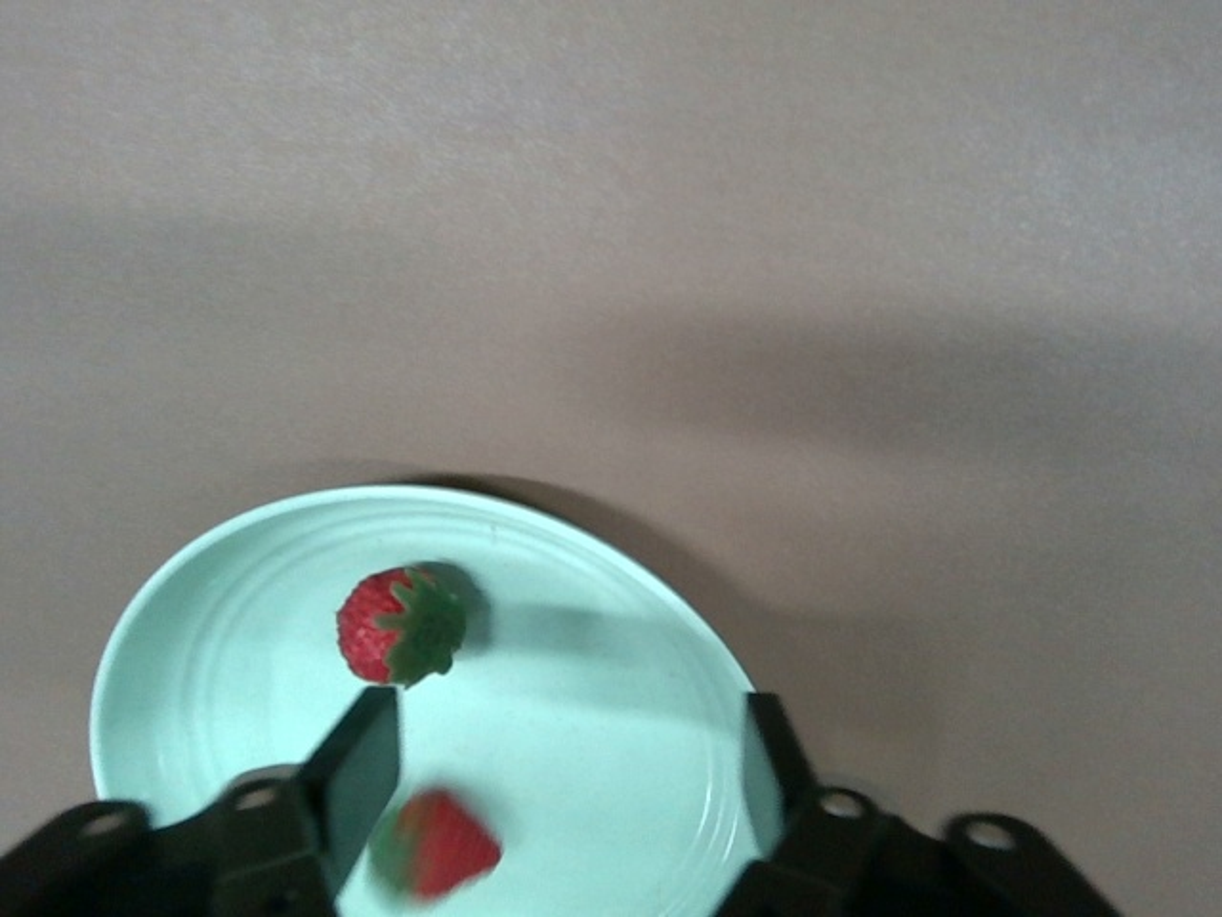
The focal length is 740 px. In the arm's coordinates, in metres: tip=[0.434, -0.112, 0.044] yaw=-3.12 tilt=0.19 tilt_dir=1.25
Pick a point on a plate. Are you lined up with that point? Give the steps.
Plate: at (583, 721)
Spot straight below the gripper: (590, 644)
Offset right in the image ≈ -0.003 m
Offset up in the image ≈ -0.026 m
Image right, in the arm's axes = (cos(yaw), sin(yaw)) = (cos(-3.12), sin(-3.12)) = (-1.000, -0.022)
Image up, in the arm's axes = (-sin(yaw), cos(yaw)) = (0.022, -1.000)
Move = offset right × image right + offset up × image up = -0.003 × (-1.000, -0.022) + (-0.026) × (0.022, -1.000) = (0.002, 0.026) m
New position = tip + move = (0.434, -0.112) + (0.002, 0.026) = (0.436, -0.086) m
Length of the move = √(0.002² + 0.026²) = 0.026 m
Lined up (within 0.02 m)? 0.026 ≥ 0.02, so no
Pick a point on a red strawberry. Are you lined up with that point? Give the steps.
Red strawberry: at (451, 849)
Spot straight below the gripper: (590, 644)
Offset right in the image ≈ -0.045 m
Offset up in the image ≈ -0.069 m
Image right, in the arm's axes = (cos(yaw), sin(yaw)) = (cos(-3.12), sin(-3.12)) = (-1.000, -0.022)
Image up, in the arm's axes = (-sin(yaw), cos(yaw)) = (0.022, -1.000)
Move = offset right × image right + offset up × image up = -0.045 × (-1.000, -0.022) + (-0.069) × (0.022, -1.000) = (0.043, 0.070) m
New position = tip + move = (0.434, -0.112) + (0.043, 0.070) = (0.477, -0.042) m
Length of the move = √(0.043² + 0.070²) = 0.082 m
Lined up (within 0.02 m)? 0.082 ≥ 0.02, so no
